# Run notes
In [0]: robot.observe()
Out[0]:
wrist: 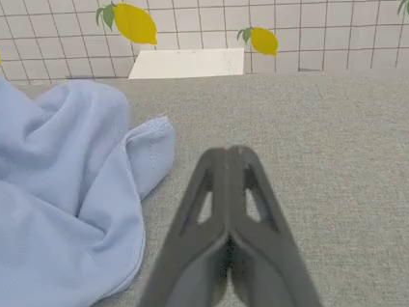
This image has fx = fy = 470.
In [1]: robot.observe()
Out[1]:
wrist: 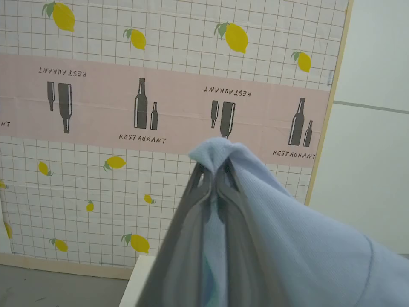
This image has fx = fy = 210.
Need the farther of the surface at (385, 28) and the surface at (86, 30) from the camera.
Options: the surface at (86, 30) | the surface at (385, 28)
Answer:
the surface at (385, 28)
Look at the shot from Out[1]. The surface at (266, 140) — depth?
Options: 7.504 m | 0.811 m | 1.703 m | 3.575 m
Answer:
0.811 m
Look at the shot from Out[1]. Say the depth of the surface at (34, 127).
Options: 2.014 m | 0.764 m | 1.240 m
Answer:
0.764 m
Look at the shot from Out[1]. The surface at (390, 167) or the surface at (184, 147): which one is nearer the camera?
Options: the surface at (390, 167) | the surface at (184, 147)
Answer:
the surface at (184, 147)
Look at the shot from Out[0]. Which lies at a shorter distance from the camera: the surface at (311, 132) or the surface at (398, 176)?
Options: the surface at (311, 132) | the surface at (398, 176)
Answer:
the surface at (398, 176)
